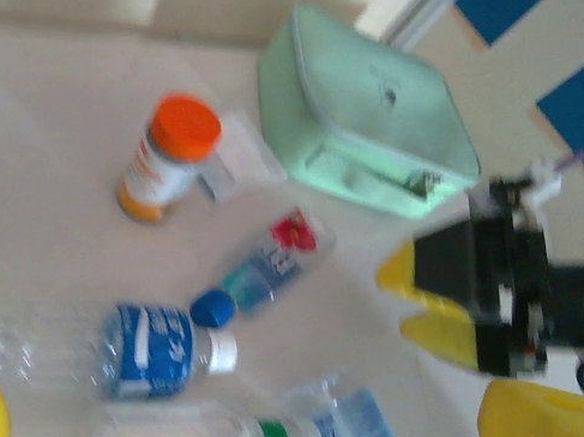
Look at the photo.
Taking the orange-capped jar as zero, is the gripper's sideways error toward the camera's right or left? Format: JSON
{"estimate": "right"}

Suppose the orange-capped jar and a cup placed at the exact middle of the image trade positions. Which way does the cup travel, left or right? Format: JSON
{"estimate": "left"}

